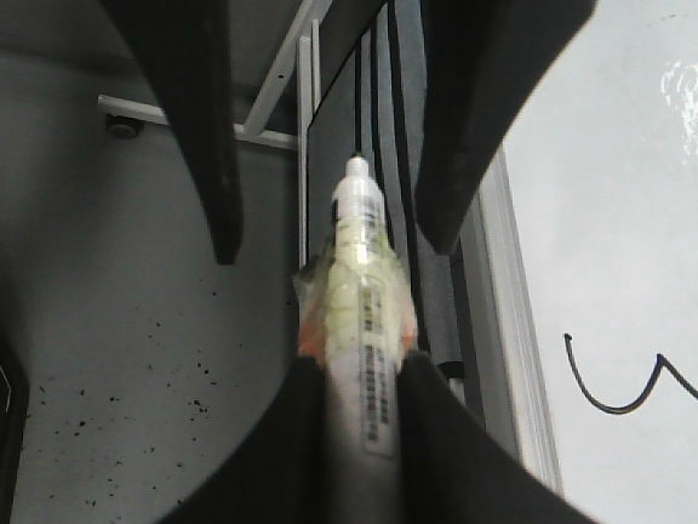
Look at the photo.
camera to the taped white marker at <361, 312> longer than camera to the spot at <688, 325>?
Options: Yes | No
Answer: No
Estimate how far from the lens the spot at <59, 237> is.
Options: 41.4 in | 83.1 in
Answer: 41.4 in
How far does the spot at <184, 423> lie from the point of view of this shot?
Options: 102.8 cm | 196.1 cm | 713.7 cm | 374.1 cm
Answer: 102.8 cm
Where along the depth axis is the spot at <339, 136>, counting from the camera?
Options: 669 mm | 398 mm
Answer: 669 mm
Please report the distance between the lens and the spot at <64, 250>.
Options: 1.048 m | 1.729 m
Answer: 1.048 m
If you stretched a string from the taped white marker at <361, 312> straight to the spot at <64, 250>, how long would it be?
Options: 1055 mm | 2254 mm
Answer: 1055 mm
